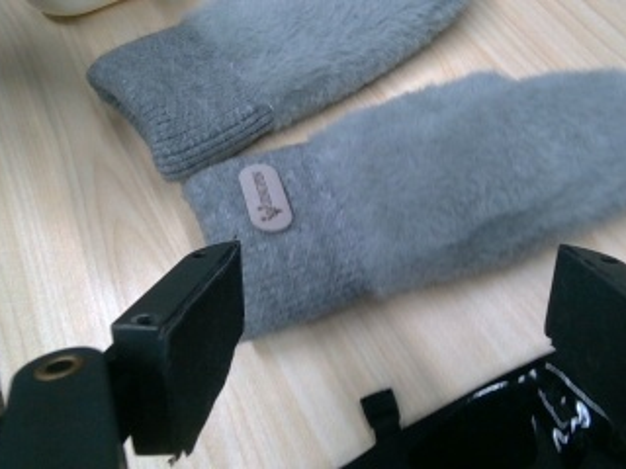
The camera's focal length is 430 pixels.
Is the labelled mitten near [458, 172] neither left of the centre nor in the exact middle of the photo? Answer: yes
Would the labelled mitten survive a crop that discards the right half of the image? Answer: no
